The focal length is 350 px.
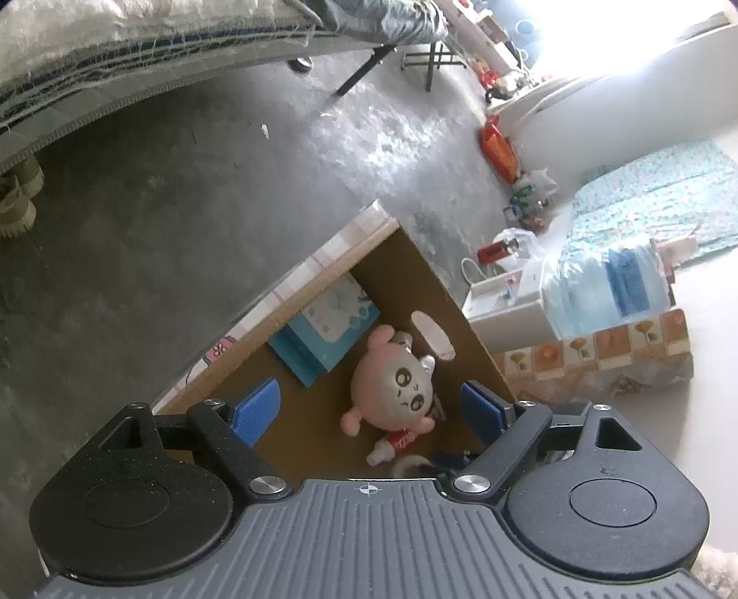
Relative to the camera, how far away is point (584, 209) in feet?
5.288

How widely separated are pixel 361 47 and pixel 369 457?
110.4cm

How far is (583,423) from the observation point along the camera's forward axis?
3.03 inches

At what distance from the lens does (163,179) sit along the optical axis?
665mm

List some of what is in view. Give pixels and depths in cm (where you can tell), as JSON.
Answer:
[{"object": "white case", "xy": [503, 314], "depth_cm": 103.6}, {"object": "round pink-and-white plush doll", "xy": [392, 387], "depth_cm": 32.8}, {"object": "red toothpaste tube", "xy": [406, 440], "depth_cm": 37.4}, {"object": "orange container", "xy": [498, 148], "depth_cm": 190.3}, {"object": "blue tissue pack", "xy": [323, 327], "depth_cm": 35.1}, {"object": "water jug", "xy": [604, 286]}]

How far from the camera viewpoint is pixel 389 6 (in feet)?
1.804

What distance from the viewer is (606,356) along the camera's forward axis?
0.687 meters

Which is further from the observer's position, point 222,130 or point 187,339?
point 222,130

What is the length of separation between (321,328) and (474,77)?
3090 mm

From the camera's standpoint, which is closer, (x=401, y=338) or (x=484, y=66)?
(x=401, y=338)

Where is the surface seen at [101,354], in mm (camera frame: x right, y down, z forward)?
(-511, 97, 506)

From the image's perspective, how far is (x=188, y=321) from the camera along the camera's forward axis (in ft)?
2.124

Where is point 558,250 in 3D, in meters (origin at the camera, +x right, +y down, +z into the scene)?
(0.933, -0.264, 1.518)

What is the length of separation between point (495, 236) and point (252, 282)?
129.3cm

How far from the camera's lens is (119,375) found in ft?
1.717

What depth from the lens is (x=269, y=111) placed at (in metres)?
0.922

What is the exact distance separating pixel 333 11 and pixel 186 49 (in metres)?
0.285

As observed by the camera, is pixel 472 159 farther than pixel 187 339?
Yes
